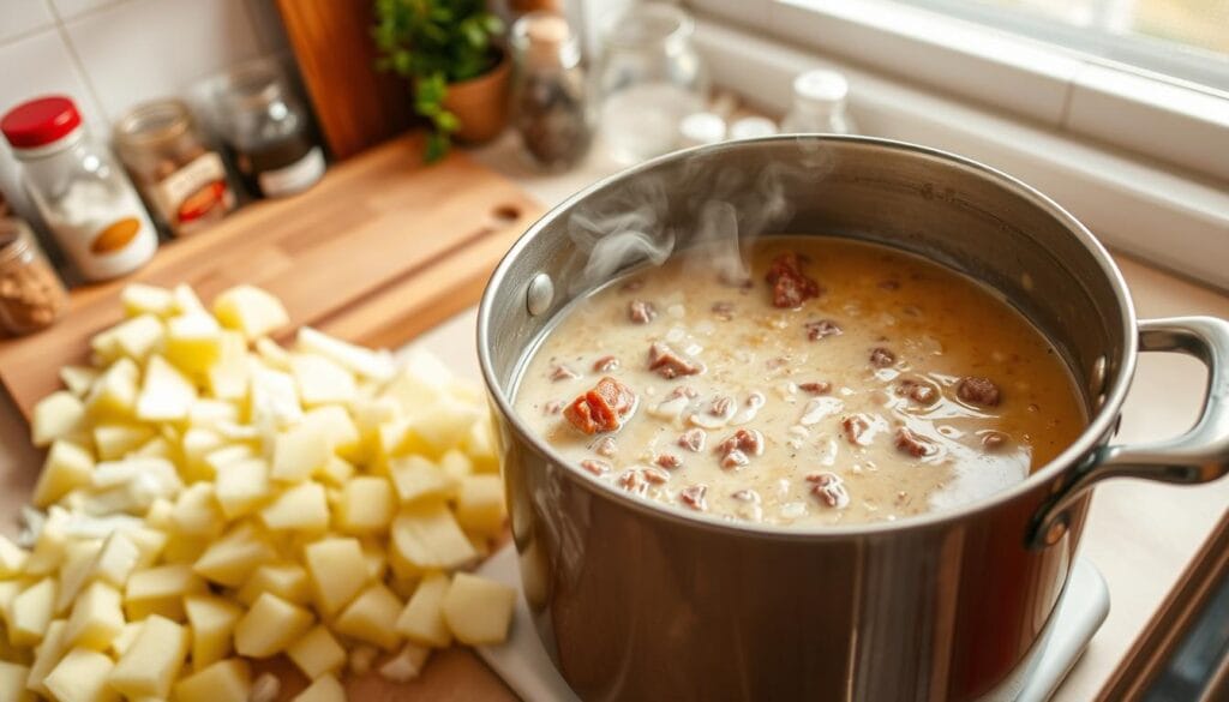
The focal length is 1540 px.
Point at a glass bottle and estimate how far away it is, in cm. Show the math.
Location: (550, 93)
Edge pixels: (540, 12), (559, 169)
Apparent span = √((559 - 540)² + (169 - 12)²) = 158 px
Real span ≈ 9.9 cm
Depth = focal length · real span / apparent span = 1540 · 9.9 / 158 = 96.5 cm
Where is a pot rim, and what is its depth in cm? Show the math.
Location: (875, 528)
Edge pixels: (481, 365), (1135, 355)
Apparent span = √((1135 - 481)² + (365 - 355)²) = 654 px
Real span ≈ 23.2 cm
Depth = focal length · real span / apparent span = 1540 · 23.2 / 654 = 54.6 cm
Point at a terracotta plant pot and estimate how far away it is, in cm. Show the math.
Location: (480, 103)
Edge pixels: (462, 141), (505, 52)
Apparent span = √((505 - 462)² + (141 - 52)²) = 99 px
Real span ≈ 6.4 cm
Depth = focal length · real span / apparent span = 1540 · 6.4 / 99 = 99.6 cm
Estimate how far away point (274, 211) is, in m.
0.962
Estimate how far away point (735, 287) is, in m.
0.750
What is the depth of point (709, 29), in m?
1.031
